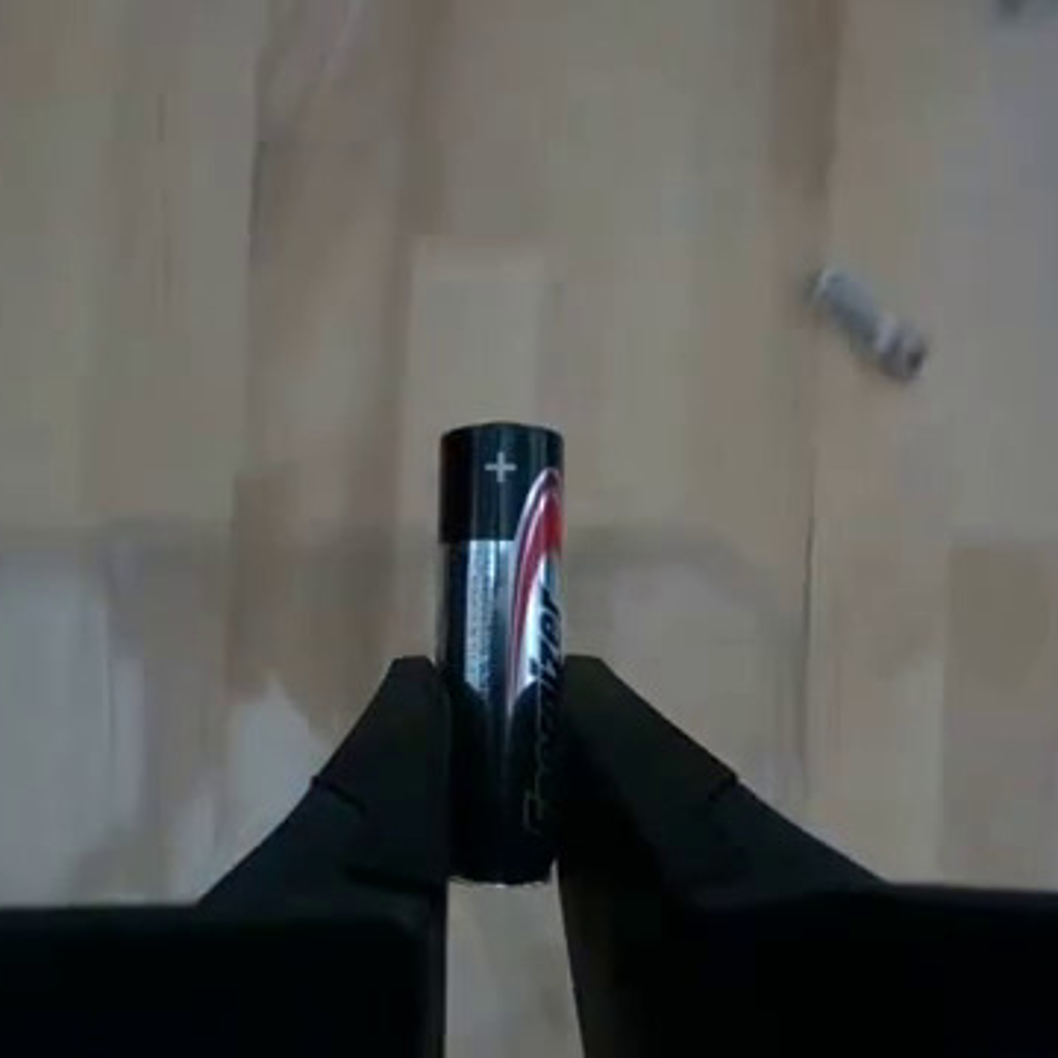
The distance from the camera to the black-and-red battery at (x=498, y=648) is 94 millimeters.
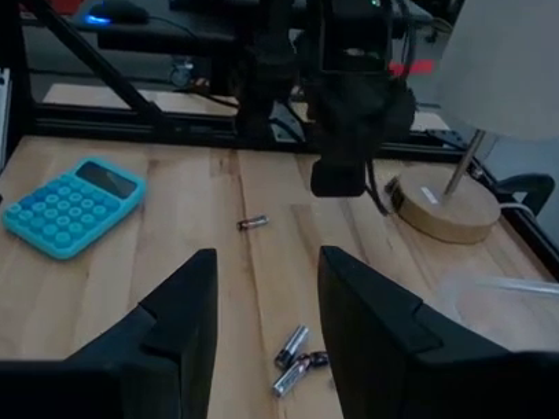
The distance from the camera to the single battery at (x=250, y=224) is 575 millimeters.
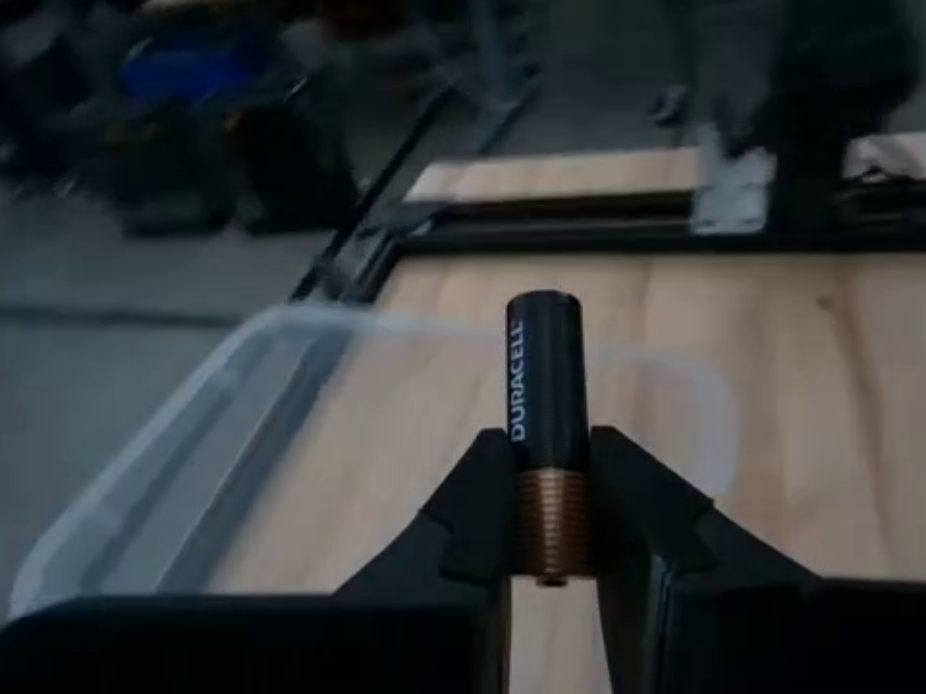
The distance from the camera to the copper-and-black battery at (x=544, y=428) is 99 millimeters.
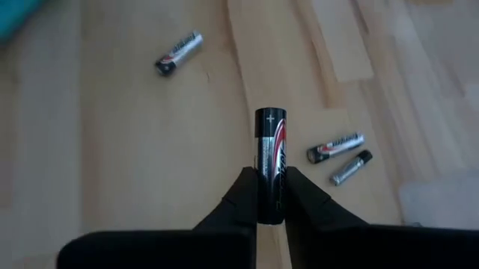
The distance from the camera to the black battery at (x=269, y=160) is 94 millimeters.
